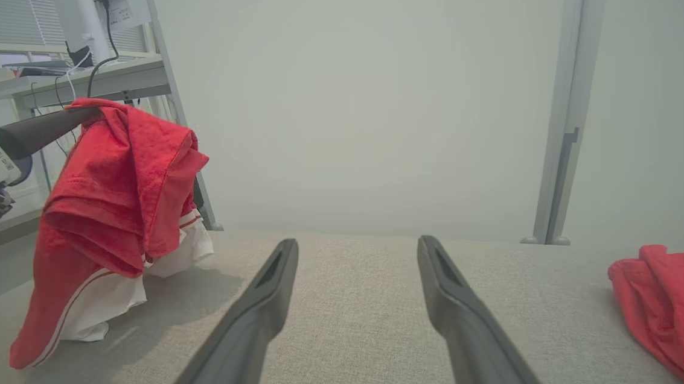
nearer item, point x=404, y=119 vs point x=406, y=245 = point x=406, y=245
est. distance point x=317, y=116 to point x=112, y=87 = 77.5 cm
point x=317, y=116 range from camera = 78.0 cm
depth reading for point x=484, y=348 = 6.1 cm
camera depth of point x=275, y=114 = 81.6 cm
